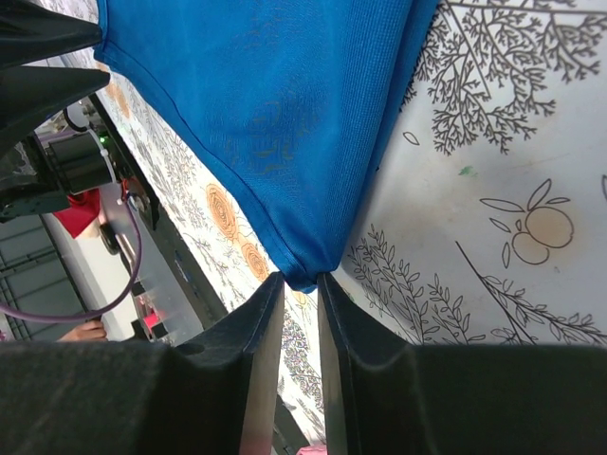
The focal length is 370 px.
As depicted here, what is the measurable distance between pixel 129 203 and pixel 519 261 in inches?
20.83

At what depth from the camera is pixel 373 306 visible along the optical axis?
5.90 inches

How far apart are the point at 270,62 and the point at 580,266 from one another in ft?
0.370

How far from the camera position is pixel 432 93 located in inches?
3.67

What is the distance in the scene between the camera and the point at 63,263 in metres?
2.178

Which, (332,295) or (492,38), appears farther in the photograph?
(332,295)

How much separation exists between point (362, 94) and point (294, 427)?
0.944 feet

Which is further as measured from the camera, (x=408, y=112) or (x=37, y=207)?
(x=37, y=207)

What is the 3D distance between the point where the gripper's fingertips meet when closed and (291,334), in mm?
93

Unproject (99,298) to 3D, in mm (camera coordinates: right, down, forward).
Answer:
(-1194, 388, 2157)

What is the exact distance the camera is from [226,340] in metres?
0.080

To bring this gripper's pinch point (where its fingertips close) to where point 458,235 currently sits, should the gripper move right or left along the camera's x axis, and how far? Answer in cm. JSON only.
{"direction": "right", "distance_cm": 4.5}

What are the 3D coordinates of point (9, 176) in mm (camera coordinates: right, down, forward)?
(-273, -51, 342)

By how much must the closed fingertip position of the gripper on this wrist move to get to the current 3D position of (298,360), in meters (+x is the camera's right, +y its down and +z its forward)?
(-0.002, 0.064, 0.091)

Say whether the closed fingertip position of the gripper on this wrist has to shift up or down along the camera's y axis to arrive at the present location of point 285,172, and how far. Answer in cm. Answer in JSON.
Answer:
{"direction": "up", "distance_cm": 4.3}

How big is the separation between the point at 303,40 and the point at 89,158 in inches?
14.44

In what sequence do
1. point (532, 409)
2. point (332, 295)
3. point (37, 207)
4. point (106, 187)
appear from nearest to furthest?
1. point (532, 409)
2. point (332, 295)
3. point (37, 207)
4. point (106, 187)

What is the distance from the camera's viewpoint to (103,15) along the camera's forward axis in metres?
0.233

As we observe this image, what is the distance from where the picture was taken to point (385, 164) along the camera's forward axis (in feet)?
0.377

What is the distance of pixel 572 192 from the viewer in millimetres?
77

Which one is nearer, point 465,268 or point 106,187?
point 465,268

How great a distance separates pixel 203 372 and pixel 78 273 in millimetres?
2528

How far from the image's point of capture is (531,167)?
8.1 cm

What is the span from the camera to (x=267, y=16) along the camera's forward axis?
125 mm

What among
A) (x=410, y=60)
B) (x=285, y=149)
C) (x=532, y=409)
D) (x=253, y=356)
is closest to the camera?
(x=532, y=409)

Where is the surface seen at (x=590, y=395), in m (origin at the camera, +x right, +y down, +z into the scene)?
(0.024, 0.014, 0.031)
